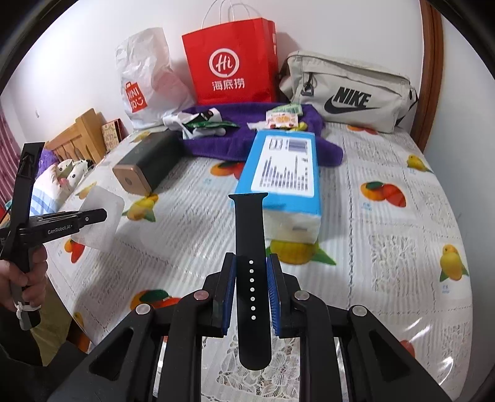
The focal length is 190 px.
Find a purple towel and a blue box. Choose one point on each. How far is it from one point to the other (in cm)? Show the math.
Purple towel: at (234, 145), depth ≈ 30.8 cm
Blue box: at (281, 168), depth ≈ 20.9 cm
Gap in the image plane ≈ 8.7 cm
Depth gap = 30.8 - 20.9 = 9.9 cm
Distance = √(gap in the image plane² + depth gap²) = √(8.7² + 9.9²) = 13.2 cm
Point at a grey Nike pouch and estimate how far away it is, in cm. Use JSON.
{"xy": [359, 94], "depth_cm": 33.3}
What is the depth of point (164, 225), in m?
0.249
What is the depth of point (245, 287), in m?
0.113
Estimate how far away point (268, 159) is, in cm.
22.2
